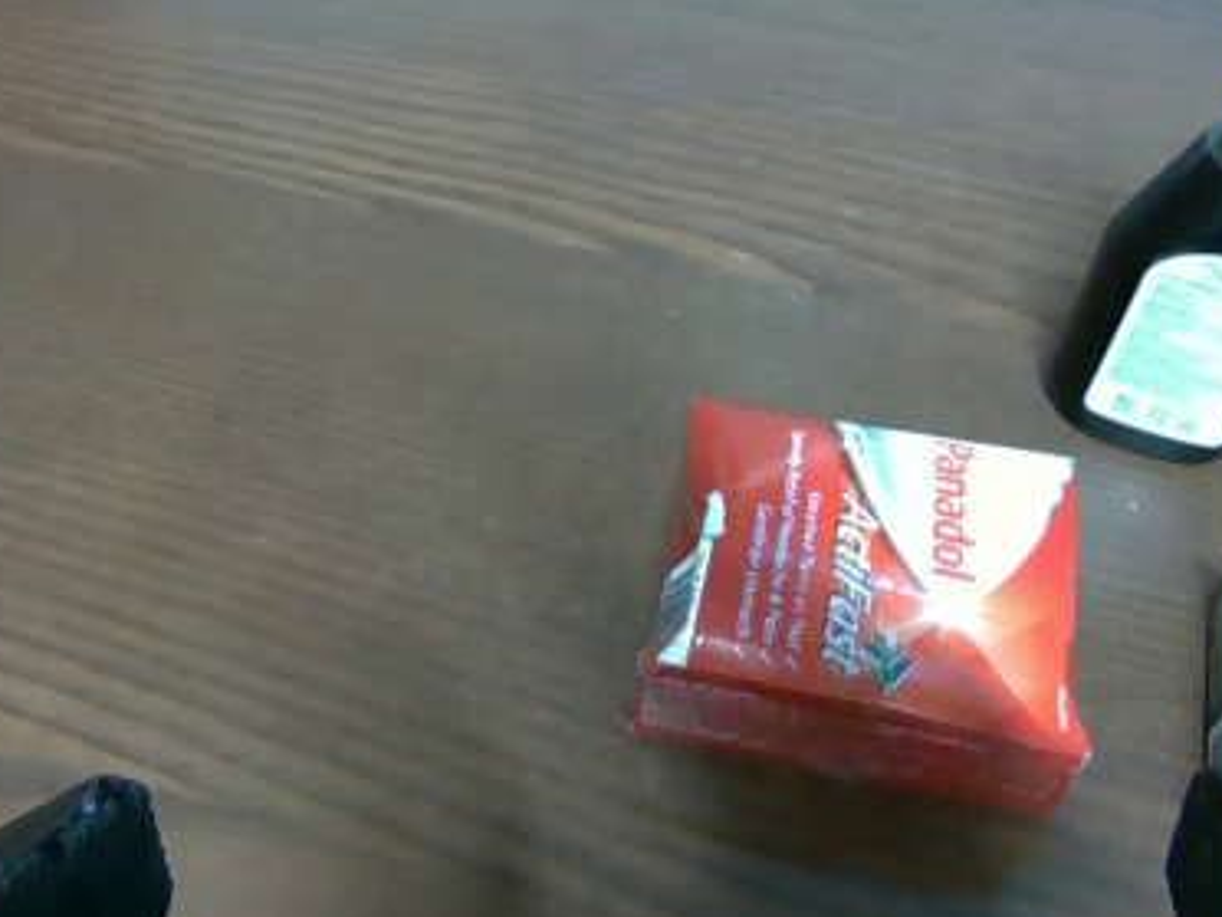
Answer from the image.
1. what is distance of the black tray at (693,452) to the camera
I can't answer that: there isn't a black tray in the photo.
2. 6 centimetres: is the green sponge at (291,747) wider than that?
I'd need a view that shows the green sponge, and this one doesn't.
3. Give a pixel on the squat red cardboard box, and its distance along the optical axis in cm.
(872,616), 20 centimetres
